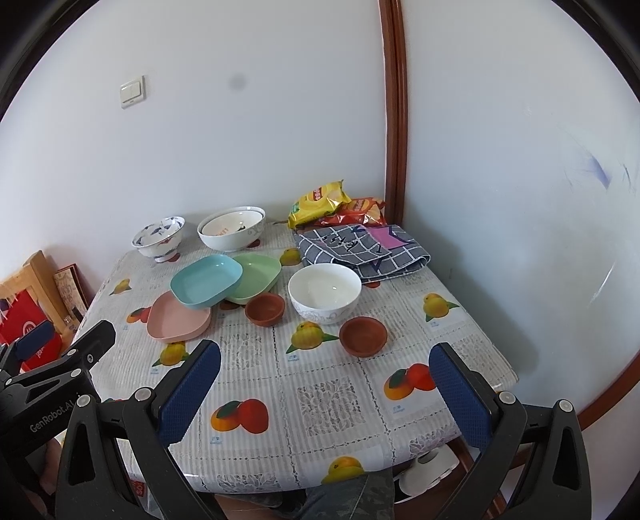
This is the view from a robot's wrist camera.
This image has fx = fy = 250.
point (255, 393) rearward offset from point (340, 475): 3.4 inches
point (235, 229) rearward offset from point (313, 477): 18.9 inches
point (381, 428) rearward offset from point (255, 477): 2.1 inches
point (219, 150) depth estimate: 24.4 inches
